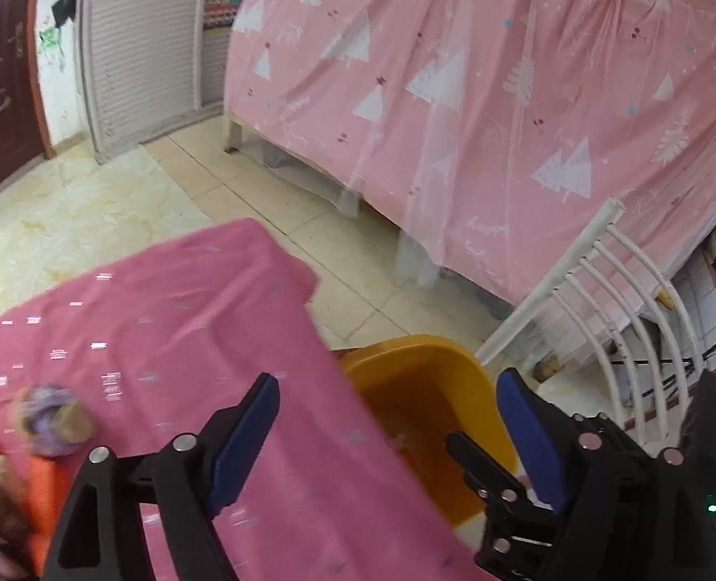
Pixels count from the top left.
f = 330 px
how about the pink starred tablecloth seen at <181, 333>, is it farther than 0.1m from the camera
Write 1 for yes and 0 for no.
1
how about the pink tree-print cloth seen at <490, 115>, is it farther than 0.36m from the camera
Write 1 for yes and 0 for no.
1
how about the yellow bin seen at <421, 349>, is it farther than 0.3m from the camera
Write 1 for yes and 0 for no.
1
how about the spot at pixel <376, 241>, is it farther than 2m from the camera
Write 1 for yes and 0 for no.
0
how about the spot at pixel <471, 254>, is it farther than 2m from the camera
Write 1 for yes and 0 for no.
0
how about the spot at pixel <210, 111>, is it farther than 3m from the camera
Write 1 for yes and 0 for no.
0
